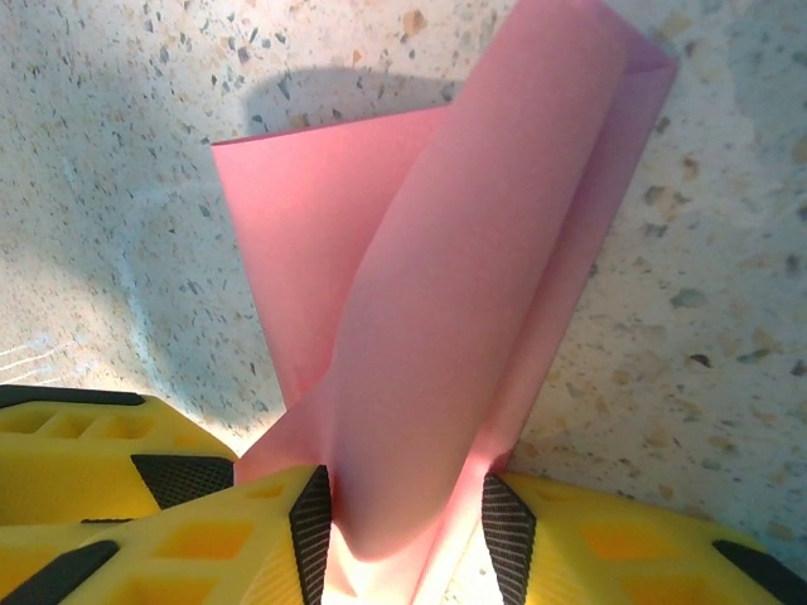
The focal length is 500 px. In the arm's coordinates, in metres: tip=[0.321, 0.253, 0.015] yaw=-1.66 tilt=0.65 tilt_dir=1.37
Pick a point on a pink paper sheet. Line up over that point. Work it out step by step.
Pink paper sheet: at (419, 245)
Where the gripper would land: (412, 490)
Offset right in the picture ≈ 0.005 m
Offset up in the picture ≈ 0.050 m
Picture right, in the arm's axes = (cos(yaw), sin(yaw)) = (cos(-1.66), sin(-1.66)) = (-0.089, -0.996)
Picture up, in the arm's axes = (-sin(yaw), cos(yaw)) = (0.996, -0.089)
Move = offset right × picture right + offset up × picture up = 0.005 × (-0.089, -0.996) + 0.050 × (0.996, -0.089) = (0.049, -0.009) m
Goal = tip + move = (0.321, 0.253) + (0.049, -0.009) = (0.370, 0.244) m
Distance to move = √(0.049² + (-0.009)²) = 0.050 m
Lined up before moving (within 0.02 m)? 0.050 ≥ 0.02, so no
